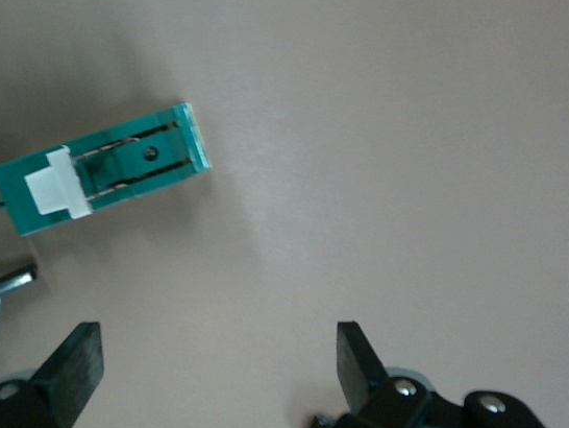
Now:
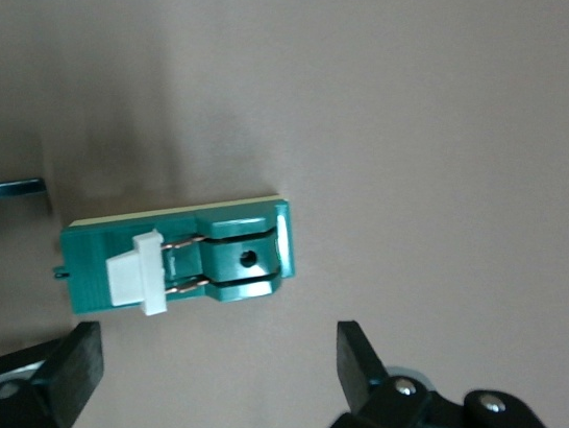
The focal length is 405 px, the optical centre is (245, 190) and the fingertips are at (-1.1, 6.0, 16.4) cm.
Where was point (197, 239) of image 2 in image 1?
[104, 147]
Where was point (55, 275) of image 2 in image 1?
out of view
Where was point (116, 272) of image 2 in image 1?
[35, 185]
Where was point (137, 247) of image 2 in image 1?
[49, 162]
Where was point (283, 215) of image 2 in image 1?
[183, 114]
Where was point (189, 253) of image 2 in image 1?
[103, 163]
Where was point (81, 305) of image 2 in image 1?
[24, 226]
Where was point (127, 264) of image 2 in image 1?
[43, 176]
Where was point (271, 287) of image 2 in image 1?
[181, 173]
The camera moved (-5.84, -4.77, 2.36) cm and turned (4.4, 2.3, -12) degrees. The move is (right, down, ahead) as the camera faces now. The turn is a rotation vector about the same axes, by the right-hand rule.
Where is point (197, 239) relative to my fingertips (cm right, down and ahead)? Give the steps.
Same point in image 1: (104, 147)
Lens distortion: small
With the camera's turn undone = (104, 147) rotated by (-4.4, -2.3, 12) degrees = (96, 147)
Shift in x = 96 − 197 = -101 px
Pixels from centre = 96 − 245 = -149 px
Depth = (focal length × move right − pixels from centre × move ahead) / shift = (405 × (-5.84) − (-149) × 2.36) / (-101) = (-2365.2 − (-351.64)) / (-101) = -2013.56 / (-101) = 19.9 cm
Right of the camera = (x − centre x) × depth / focal length = (197 − 245) × 19.9 / 405 = -2.4 cm
Down from the camera = (y − centre y) × depth / focal length = (239 − 190) × 19.9 / 405 = 2.4 cm
From the fingertips = (right, down, depth) − fingertips = (-2.4, 2.4, 19.9) − (-1.1, 6.0, 16.4) = (-1.3, -3.6, 3.5) cm
Between the fingers? no
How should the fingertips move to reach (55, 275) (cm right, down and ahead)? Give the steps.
Same point in image 1: out of view, so can't triangulate
Depth by eye ≈ 20.4 cm
Right of the camera = (x − centre x) × depth / focal length = (55 − 245) × 20.4 / 405 = -9.6 cm
Down from the camera = (y − centre y) × depth / focal length = (275 − 190) × 20.4 / 405 = 4.3 cm
From the fingertips = (right, down, depth) − fingertips = (-9.6, 4.3, 20.4) − (-1.1, 6.0, 16.4) = (-8.5, -1.7, 4.0) cm
Between the fingers? no
